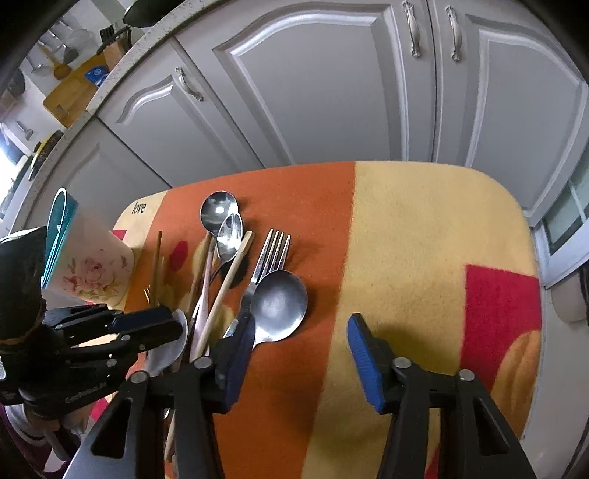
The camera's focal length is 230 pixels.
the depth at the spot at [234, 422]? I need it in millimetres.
around 130mm

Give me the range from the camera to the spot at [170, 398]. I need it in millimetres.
around 60mm

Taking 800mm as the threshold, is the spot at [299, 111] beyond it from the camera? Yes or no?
no

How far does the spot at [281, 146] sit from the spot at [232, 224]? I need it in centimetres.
around 41.1cm

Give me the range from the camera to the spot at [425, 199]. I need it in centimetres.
around 14.8cm

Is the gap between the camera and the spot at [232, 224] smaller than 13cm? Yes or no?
no

